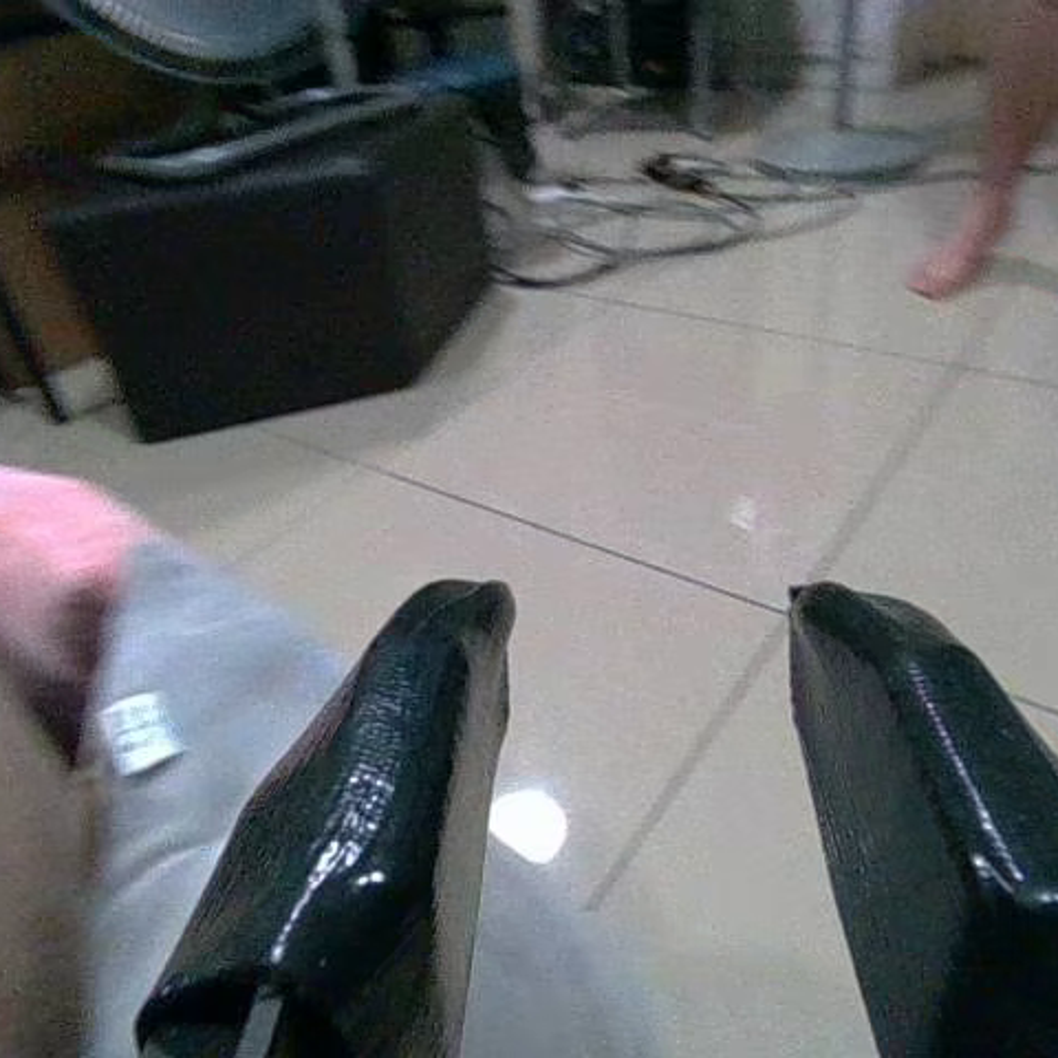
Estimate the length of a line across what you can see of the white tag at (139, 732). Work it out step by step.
Physical size ~ 2.1 cm
Edge pixels: (108, 745), (169, 720)
Size in pixels = sqrt((169 - 108)**2 + (745 - 720)**2) = 66 px
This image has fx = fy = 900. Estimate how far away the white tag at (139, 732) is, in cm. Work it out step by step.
Distance from the camera = focal length * physical size / size in pixels = 900 * 2.1 / 66 = 28.6 cm
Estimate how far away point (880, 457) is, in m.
0.974
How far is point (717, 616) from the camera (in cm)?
82.1
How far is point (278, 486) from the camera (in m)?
1.010
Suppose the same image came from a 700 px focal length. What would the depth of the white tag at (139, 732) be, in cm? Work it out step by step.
Distance from the camera = focal length * physical size / size in pixels = 700 * 2.1 / 66 = 22.3 cm
